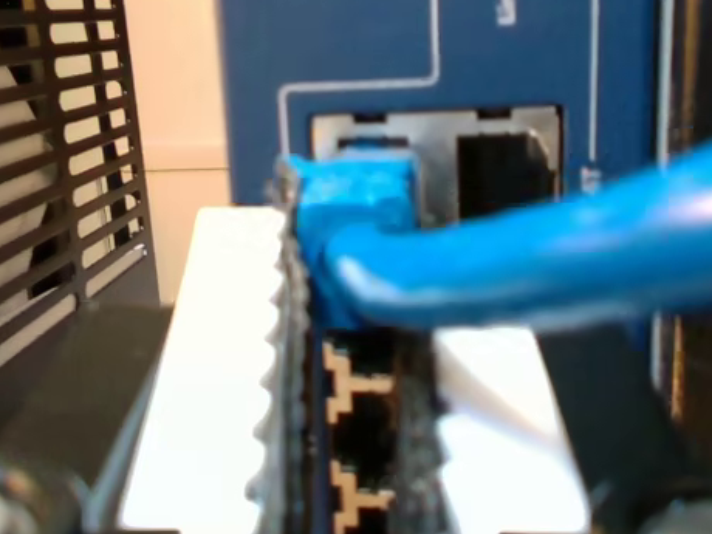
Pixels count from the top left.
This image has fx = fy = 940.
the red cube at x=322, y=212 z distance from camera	Red cube not visible.
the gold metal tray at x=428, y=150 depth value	Not in frame.
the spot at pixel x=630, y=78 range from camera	9.4 cm.
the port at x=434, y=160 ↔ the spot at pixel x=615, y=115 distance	1.9 cm.
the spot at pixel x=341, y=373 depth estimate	10.2 cm.
